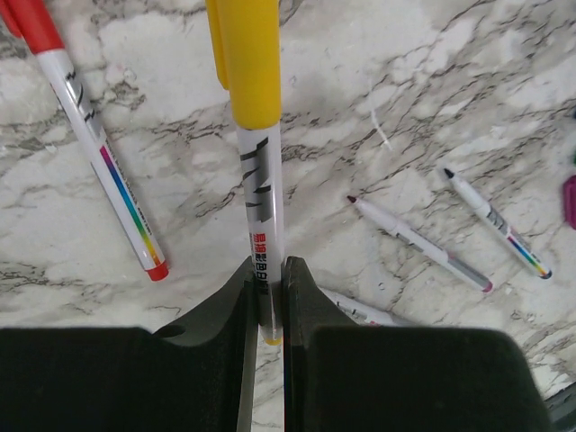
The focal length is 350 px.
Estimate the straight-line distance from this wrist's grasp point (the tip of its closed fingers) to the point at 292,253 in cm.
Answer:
4.3

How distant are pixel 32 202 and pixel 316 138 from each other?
127mm

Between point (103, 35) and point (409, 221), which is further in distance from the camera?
point (409, 221)

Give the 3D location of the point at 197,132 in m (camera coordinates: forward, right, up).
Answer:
(0.156, -0.042, 0.039)

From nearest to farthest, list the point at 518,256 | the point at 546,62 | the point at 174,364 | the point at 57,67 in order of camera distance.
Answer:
the point at 174,364
the point at 57,67
the point at 546,62
the point at 518,256

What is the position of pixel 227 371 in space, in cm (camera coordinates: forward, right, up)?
(6.7, -1.2, -2.9)

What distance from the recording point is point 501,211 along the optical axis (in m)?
0.230

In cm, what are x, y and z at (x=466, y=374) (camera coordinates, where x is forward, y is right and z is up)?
(3.2, 1.6, -1.4)

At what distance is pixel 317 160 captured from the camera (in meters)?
0.178

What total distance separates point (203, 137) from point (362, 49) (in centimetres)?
8.5

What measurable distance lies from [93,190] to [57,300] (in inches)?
2.18

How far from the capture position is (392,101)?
0.180m

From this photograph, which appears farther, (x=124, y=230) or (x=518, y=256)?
(x=518, y=256)

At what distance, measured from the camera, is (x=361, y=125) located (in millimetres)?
179

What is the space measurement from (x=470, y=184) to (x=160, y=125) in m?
0.178

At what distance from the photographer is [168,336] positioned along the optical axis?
69 millimetres

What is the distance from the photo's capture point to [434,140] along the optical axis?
19.5 cm

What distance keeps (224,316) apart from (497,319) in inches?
10.06

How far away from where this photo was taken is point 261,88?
7.1 cm

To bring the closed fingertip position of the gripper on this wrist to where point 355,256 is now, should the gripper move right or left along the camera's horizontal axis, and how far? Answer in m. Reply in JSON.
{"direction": "right", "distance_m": 0.045}

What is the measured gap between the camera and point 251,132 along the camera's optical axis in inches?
3.06

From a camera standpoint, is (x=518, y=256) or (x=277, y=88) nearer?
(x=277, y=88)

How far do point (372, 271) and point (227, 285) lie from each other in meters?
0.125

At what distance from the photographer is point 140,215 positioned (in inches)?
6.00

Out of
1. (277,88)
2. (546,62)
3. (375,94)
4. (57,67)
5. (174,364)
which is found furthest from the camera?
(546,62)

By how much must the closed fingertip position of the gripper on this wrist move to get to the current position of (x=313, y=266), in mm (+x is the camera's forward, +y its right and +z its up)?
(49, 20, -7)

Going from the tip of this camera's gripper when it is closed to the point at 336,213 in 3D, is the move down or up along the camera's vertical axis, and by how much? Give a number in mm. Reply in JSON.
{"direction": "up", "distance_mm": 22}
